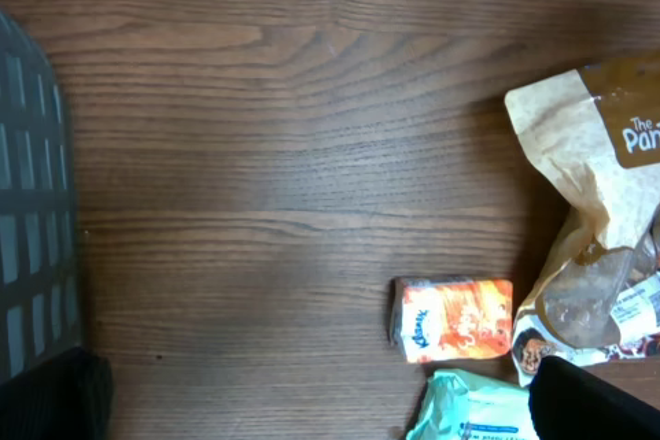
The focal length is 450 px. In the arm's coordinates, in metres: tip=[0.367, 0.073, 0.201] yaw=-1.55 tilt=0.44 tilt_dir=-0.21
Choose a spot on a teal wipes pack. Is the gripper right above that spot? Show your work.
Teal wipes pack: pixel (472, 429)
Going straight down, the gripper lands at: (282, 259)
Error right in the picture ~ 0.126 m
Error up in the picture ~ -0.111 m
Picture right, in the arm's axes = (cos(yaw), sin(yaw)) = (cos(-1.55), sin(-1.55)) = (0.021, -1.000)
Picture up, in the arm's axes = (-sin(yaw), cos(yaw)) = (1.000, 0.021)
Move = error right * picture right + error up * picture up = 0.126 * (0.021, -1.000) + (-0.111) * (1.000, 0.021) = (-0.108, -0.128) m
New position = tip + move = (0.367, 0.073) + (-0.108, -0.128) = (0.259, -0.055) m
Distance to move = sqrt((-0.108)**2 + (-0.128)**2) = 0.167 m
Lined up (within 0.02 m)? 0.167 >= 0.02, so no
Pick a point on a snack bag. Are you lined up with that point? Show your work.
Snack bag: pixel (450, 311)
Going straight down, the gripper lands at: (282, 259)
Error right in the picture ~ 0.108 m
Error up in the picture ~ -0.031 m
Picture right, in the arm's axes = (cos(yaw), sin(yaw)) = (cos(-1.55), sin(-1.55)) = (0.021, -1.000)
Picture up, in the arm's axes = (-sin(yaw), cos(yaw)) = (1.000, 0.021)
Move = error right * picture right + error up * picture up = 0.108 * (0.021, -1.000) + (-0.031) * (1.000, 0.021) = (-0.029, -0.109) m
New position = tip + move = (0.367, 0.073) + (-0.029, -0.109) = (0.338, -0.036) m
Distance to move = sqrt((-0.029)**2 + (-0.109)**2) = 0.113 m
Lined up (within 0.02 m)? 0.113 >= 0.02, so no
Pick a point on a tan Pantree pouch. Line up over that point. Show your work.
Tan Pantree pouch: pixel (615, 121)
Going straight down, the gripper lands at: (282, 259)
Error right in the picture ~ 0.183 m
Error up in the picture ~ 0.085 m
Picture right, in the arm's axes = (cos(yaw), sin(yaw)) = (cos(-1.55), sin(-1.55)) = (0.021, -1.000)
Picture up, in the arm's axes = (-sin(yaw), cos(yaw)) = (1.000, 0.021)
Move = error right * picture right + error up * picture up = 0.183 * (0.021, -1.000) + 0.085 * (1.000, 0.021) = (0.089, -0.181) m
New position = tip + move = (0.367, 0.073) + (0.089, -0.181) = (0.456, -0.108) m
Distance to move = sqrt(0.089**2 + (-0.181)**2) = 0.202 m
Lined up before moving (within 0.02 m)? 0.202 >= 0.02, so no
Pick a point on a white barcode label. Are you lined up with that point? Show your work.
White barcode label: pixel (642, 313)
Going straight down, the gripper lands at: (282, 259)
Error right in the picture ~ 0.246 m
Error up in the picture ~ -0.035 m
Picture right, in the arm's axes = (cos(yaw), sin(yaw)) = (cos(-1.55), sin(-1.55)) = (0.021, -1.000)
Picture up, in the arm's axes = (-sin(yaw), cos(yaw)) = (1.000, 0.021)
Move = error right * picture right + error up * picture up = 0.246 * (0.021, -1.000) + (-0.035) * (1.000, 0.021) = (-0.030, -0.247) m
New position = tip + move = (0.367, 0.073) + (-0.030, -0.247) = (0.337, -0.174) m
Distance to move = sqrt((-0.030)**2 + (-0.247)**2) = 0.249 m
Lined up (within 0.02 m)? 0.249 >= 0.02, so no
